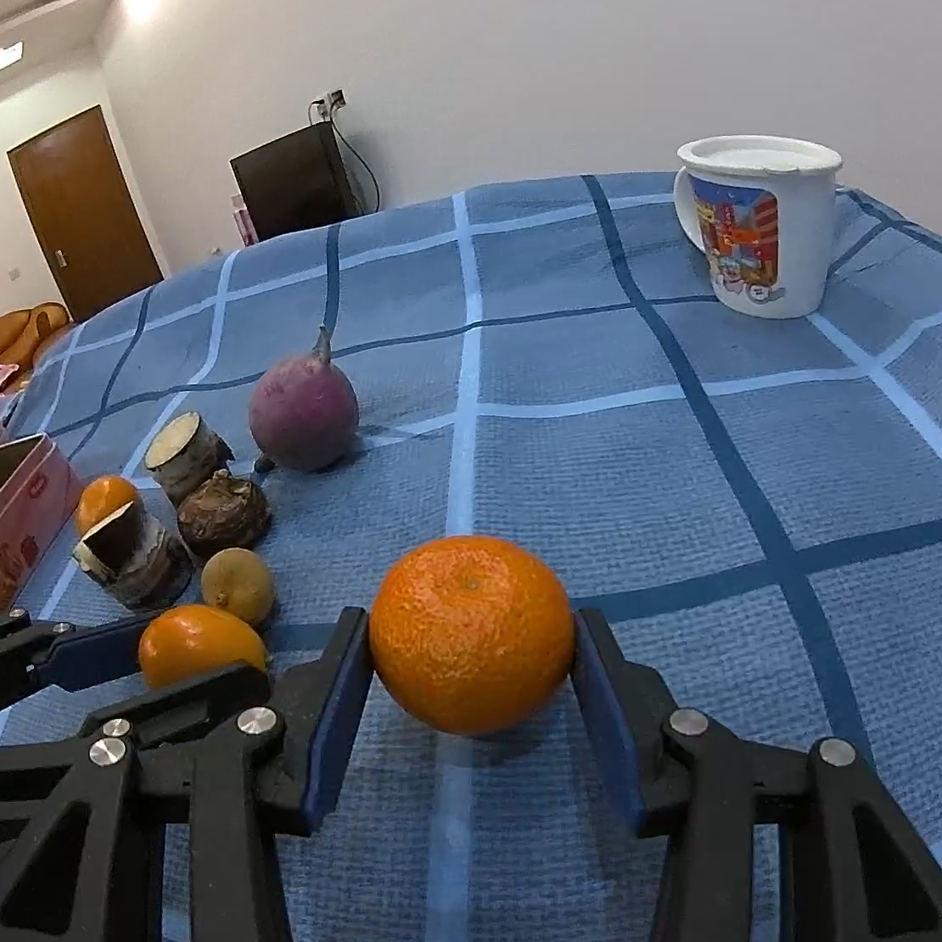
(1) If a scanner moves across this frame right to left, which of the white mug at x=751, y=198 or the small yellow fruit at x=238, y=581 gets scanned earlier?
Solution: the white mug
(2) If the two were slid sideways, each keeping its distance from the camera, until they overlapped in the picture, which of the small yellow fruit at x=238, y=581 or the bigger mandarin at x=473, y=627 would be on top?
Solution: the bigger mandarin
(3) Reading the photo as a north-up map, which of the small yellow fruit at x=238, y=581 or the white mug at x=751, y=198 would you reach first when walking in from its northern edge?
Solution: the white mug
(4) If a photographer sorted just the bigger mandarin at x=473, y=627 and the white mug at x=751, y=198 into near and far layers, would the bigger mandarin at x=473, y=627 go in the foreground or the background?
Solution: the foreground
(5) Sweeping the small yellow fruit at x=238, y=581 closer to the bigger mandarin at x=473, y=627: fingers go on which side of the small yellow fruit at x=238, y=581, right or left, in the camera view?
Solution: left
(6) If the white mug at x=751, y=198 and the bigger mandarin at x=473, y=627 swapped places, would the white mug at x=751, y=198 end up farther right in the picture?
Solution: no
